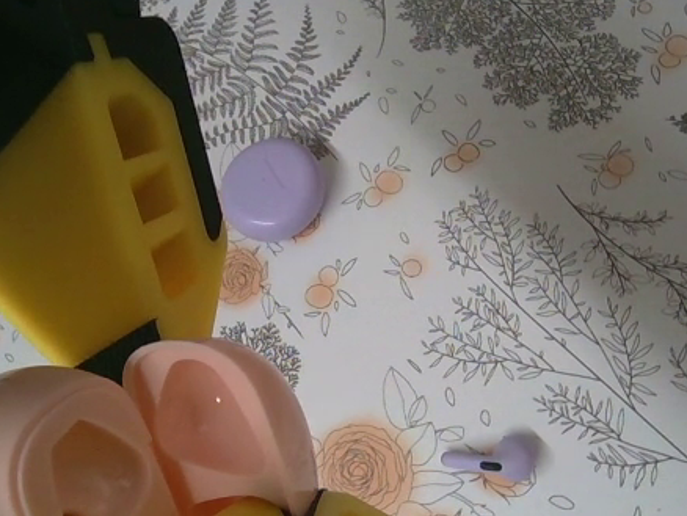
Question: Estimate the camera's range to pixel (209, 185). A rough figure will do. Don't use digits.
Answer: One hundred fourteen millimetres.

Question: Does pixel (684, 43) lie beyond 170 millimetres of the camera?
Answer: Yes.

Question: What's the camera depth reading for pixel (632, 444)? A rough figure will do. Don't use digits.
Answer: Two hundred twenty-eight millimetres.

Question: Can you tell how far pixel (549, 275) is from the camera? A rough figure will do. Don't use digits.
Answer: Two hundred fifty-six millimetres.

